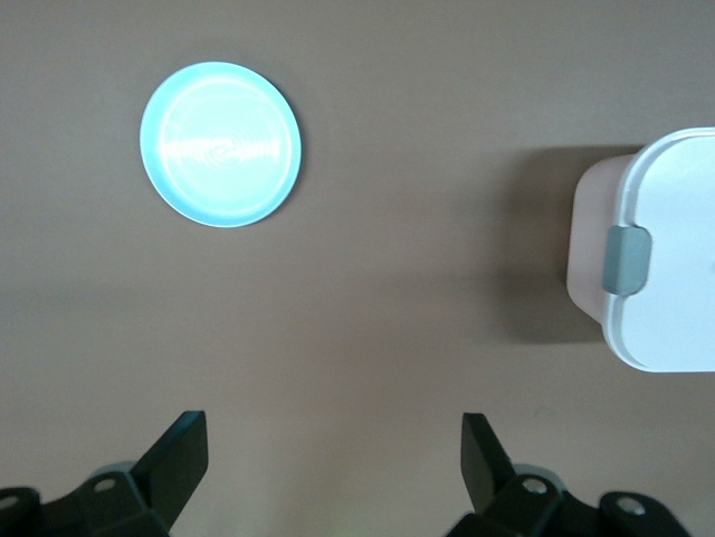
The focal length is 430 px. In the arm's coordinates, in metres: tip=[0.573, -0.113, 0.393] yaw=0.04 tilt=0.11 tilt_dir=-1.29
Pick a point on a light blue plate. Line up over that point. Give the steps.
Light blue plate: pixel (219, 137)
Where the gripper would land: (344, 261)
Offset right in the picture ~ -0.144 m
Offset up in the picture ~ 0.155 m
Picture right, in the arm's axes = (cos(yaw), sin(yaw)) = (cos(0.04), sin(0.04)) = (0.999, 0.040)
Picture up, in the arm's axes = (-sin(yaw), cos(yaw)) = (-0.040, 0.999)
Move = offset right * picture right + offset up * picture up = -0.144 * (0.999, 0.040) + 0.155 * (-0.040, 0.999) = (-0.150, 0.149) m
New position = tip + move = (0.573, -0.113) + (-0.150, 0.149) = (0.423, 0.036) m
Distance to move = sqrt((-0.150)**2 + 0.149**2) = 0.211 m
Lined up before the move (within 0.02 m)? 0.211 >= 0.02, so no
